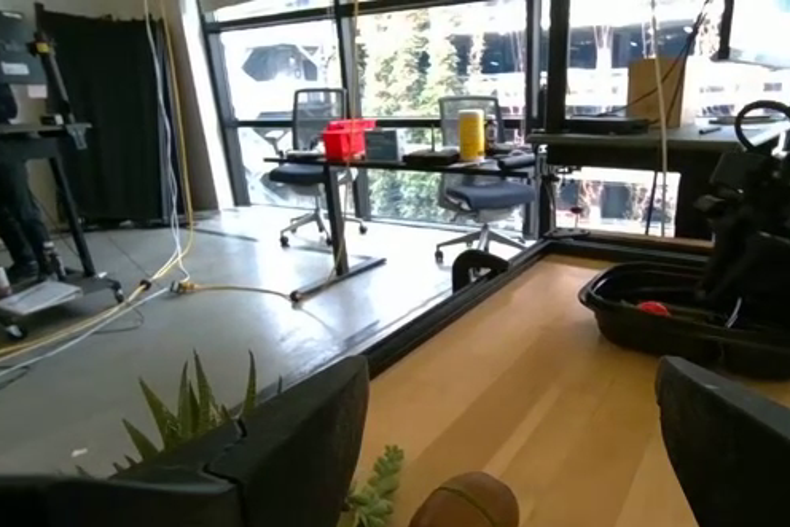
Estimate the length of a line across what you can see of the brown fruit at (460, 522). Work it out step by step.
Real size ≈ 5.8 cm
Edge pixels: (410, 522), (518, 522)
Apparent size = 518 − 410 = 108 px
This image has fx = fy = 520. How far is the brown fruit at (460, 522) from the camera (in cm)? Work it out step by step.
Depth = focal length × real size / apparent size = 520 × 5.8 / 108 = 27.9 cm
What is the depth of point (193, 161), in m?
3.99
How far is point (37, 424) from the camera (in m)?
1.68
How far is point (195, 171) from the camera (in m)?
4.01
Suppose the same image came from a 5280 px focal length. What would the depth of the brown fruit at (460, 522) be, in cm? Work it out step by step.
Depth = focal length × real size / apparent size = 5280 × 5.8 / 108 = 283.6 cm
